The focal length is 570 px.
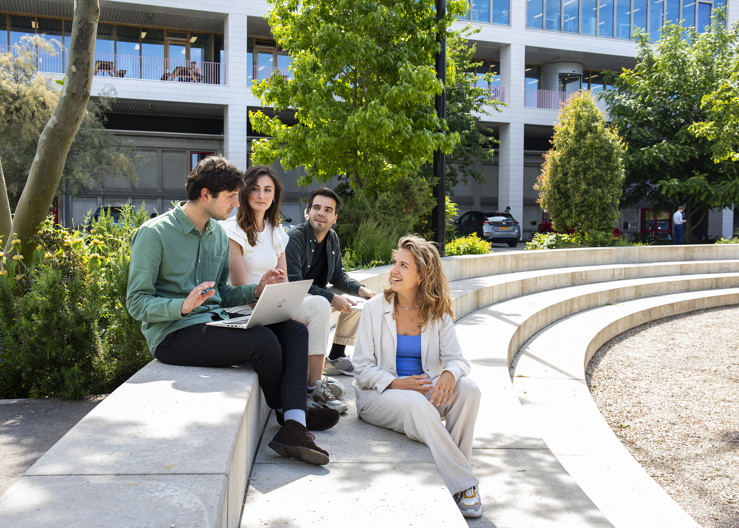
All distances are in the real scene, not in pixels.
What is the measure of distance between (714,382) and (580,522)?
186 inches

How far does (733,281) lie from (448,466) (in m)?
13.2

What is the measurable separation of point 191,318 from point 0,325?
230 cm

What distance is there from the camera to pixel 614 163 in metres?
17.2

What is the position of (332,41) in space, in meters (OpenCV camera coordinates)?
(-0.72, -4.32, 10.98)

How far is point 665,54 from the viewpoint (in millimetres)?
24422

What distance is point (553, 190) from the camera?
58.2 feet

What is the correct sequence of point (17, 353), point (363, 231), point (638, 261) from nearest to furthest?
point (17, 353) < point (363, 231) < point (638, 261)

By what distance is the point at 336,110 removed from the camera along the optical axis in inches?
447

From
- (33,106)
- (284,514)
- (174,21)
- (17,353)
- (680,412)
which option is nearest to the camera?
(284,514)

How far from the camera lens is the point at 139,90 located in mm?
23656

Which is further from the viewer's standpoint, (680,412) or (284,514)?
(680,412)

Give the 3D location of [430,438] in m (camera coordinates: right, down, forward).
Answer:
(0.32, 0.92, 2.97)

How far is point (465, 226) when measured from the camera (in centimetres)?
2670

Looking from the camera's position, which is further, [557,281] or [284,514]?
[557,281]

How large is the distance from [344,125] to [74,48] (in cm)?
633

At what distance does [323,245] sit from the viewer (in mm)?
4930

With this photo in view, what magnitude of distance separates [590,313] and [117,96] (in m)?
21.1

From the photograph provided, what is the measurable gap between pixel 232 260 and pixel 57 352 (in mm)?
1614

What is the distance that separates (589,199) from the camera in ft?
54.7

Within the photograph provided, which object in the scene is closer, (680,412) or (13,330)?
(13,330)

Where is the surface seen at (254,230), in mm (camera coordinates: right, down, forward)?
(-839, -245, 4145)

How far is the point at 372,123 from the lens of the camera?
10.5 m
